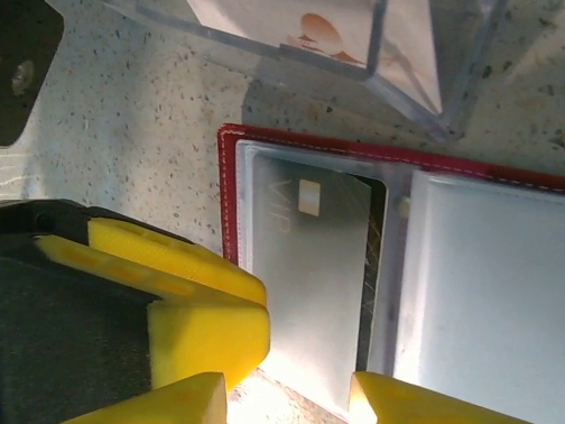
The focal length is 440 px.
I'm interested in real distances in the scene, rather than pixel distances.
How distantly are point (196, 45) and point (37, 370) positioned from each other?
133 millimetres

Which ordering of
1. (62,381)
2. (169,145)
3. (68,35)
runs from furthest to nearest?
(68,35), (169,145), (62,381)

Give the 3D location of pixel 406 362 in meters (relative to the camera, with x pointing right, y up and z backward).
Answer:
(0.037, -0.045, -0.130)

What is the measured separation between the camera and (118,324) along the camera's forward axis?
0.091 m

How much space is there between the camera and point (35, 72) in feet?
0.416

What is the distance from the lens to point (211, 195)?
195 mm

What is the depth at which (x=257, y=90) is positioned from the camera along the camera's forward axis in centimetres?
16.0

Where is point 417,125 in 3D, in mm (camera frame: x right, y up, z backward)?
(37, 24, -121)

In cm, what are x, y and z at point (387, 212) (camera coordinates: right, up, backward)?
(3.0, 0.0, -12.4)

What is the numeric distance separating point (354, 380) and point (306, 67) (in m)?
0.099

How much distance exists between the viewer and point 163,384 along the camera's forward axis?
94 mm

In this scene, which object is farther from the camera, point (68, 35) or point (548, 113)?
point (68, 35)

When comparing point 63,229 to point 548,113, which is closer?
point 548,113

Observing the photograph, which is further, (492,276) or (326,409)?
(326,409)

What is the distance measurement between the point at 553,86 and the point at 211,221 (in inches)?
5.55

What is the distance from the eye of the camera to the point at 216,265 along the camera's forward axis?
143 mm

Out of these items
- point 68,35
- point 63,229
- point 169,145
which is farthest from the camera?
point 68,35

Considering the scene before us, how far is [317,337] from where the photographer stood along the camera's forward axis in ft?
0.507

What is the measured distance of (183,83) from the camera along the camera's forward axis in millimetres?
190

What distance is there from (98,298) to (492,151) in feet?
0.324

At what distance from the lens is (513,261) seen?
0.335 ft

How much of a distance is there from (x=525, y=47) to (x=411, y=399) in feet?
0.265

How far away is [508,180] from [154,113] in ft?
0.528
